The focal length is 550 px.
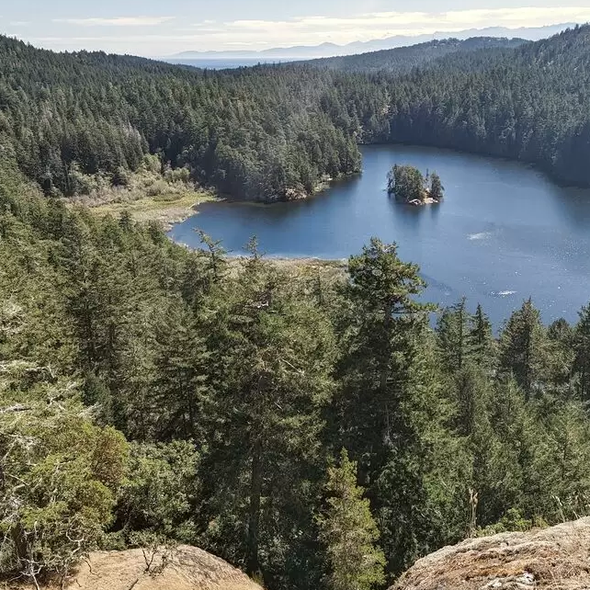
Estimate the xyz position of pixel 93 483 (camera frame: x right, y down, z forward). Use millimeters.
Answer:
(-5227, 4909, 14682)

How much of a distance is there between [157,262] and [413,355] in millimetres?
40393

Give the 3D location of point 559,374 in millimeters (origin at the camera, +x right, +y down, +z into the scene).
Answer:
(24190, 7291, 49303)

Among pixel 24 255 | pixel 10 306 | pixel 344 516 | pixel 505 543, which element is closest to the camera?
pixel 505 543

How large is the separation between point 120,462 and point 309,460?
6510mm

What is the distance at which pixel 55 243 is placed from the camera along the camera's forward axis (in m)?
47.9

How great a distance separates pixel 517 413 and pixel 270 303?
947 inches

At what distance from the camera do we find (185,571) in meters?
15.8

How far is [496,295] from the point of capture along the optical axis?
255ft

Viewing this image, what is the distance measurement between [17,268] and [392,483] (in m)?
23.8

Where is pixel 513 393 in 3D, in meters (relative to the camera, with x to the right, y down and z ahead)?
(15.06, 6.82, 37.33)

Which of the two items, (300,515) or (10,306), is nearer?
(10,306)

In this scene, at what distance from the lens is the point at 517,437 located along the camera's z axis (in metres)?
31.7

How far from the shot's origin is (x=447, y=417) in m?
23.0

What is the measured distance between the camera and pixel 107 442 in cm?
1770

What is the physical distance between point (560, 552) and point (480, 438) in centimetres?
2392

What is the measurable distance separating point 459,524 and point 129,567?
1248 cm

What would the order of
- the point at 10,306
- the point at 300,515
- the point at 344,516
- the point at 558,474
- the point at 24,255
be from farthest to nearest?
the point at 24,255 → the point at 558,474 → the point at 300,515 → the point at 344,516 → the point at 10,306

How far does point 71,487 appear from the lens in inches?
517

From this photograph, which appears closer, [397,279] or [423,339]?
[397,279]

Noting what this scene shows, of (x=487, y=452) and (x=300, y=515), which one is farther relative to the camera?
(x=487, y=452)

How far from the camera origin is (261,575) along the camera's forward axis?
19042 millimetres

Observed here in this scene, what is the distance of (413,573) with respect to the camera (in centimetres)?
885
